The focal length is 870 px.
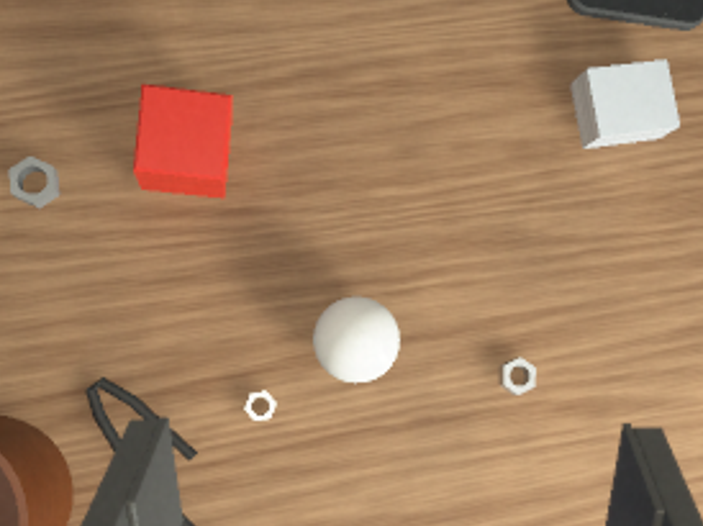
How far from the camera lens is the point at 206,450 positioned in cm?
40.2

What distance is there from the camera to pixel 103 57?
424mm

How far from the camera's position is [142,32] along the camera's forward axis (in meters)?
0.43

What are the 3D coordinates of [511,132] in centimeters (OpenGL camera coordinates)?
(8.2, 6.6, -44.6)

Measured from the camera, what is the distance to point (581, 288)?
43.9 centimetres

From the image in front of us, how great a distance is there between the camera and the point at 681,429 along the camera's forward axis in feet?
1.43

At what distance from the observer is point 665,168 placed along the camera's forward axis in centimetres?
45.5

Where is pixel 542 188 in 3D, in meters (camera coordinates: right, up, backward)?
(0.098, 0.038, -0.444)

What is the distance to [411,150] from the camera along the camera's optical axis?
437 millimetres

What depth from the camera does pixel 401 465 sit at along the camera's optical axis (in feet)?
1.35
